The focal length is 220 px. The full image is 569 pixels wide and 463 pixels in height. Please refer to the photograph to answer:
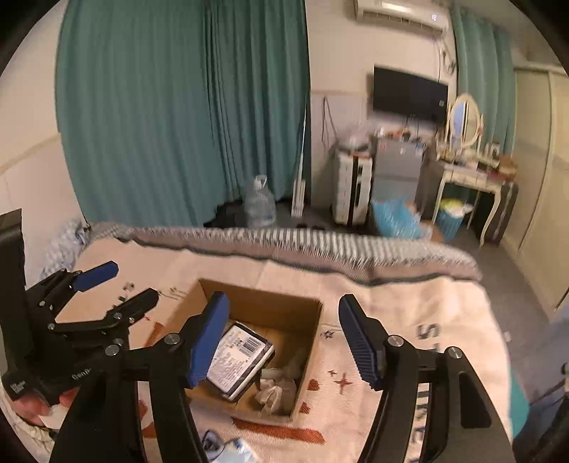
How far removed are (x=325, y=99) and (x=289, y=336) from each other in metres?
1.920

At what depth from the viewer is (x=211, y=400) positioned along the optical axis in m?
0.198

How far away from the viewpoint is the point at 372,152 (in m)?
1.491

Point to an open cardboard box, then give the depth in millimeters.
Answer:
(284, 310), 344 millimeters

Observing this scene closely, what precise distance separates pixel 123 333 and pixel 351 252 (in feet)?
1.706

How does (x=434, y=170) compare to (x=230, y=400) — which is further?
(x=434, y=170)

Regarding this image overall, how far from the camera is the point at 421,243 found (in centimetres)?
53.5

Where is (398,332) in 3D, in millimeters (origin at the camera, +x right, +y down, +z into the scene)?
(205, 168, 330)

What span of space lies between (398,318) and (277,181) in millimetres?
1986

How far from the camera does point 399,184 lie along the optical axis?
1.534 metres

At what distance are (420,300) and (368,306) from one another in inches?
4.56

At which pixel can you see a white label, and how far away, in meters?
[238,359], 0.291 meters

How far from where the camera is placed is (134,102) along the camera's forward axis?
88.7 cm

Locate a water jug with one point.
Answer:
[260,203]

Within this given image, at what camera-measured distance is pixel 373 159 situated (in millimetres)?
1504

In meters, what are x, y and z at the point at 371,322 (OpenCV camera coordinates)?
(0.040, 0.039, 0.091)

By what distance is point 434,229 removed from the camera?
1509 millimetres

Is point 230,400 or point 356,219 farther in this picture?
point 356,219

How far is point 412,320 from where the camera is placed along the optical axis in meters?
0.342

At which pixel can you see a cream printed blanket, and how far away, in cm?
[426,313], 34.3 cm

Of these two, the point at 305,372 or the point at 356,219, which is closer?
the point at 305,372
